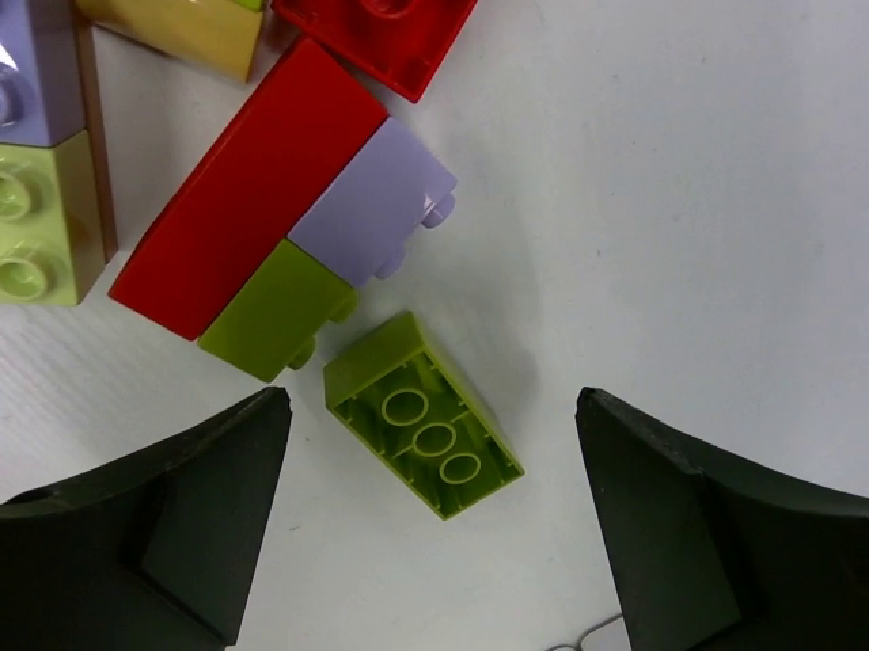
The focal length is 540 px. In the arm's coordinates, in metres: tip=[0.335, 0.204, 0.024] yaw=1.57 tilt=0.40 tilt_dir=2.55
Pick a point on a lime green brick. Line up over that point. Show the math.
Lime green brick: at (397, 392)
Spot straight below the gripper: (430, 398)
Gap right in the image ≈ -0.010 m
Gap up in the image ≈ 0.005 m
Image right, in the arm's axes = (cos(yaw), sin(yaw)) = (cos(1.57), sin(1.57)) = (0.001, 1.000)
Image up, in the arm's axes = (-sin(yaw), cos(yaw)) = (-1.000, 0.001)
Move = gap right * image right + gap up * image up = -0.010 * (0.001, 1.000) + 0.005 * (-1.000, 0.001) = (-0.005, -0.010) m
Target = tip + move = (0.335, 0.204) + (-0.005, -0.010) = (0.330, 0.194) m
Distance to move = sqrt((-0.005)^2 + (-0.010)^2) = 0.011 m
Lined up before moving (within 0.02 m)? 0.011 < 0.02, so yes
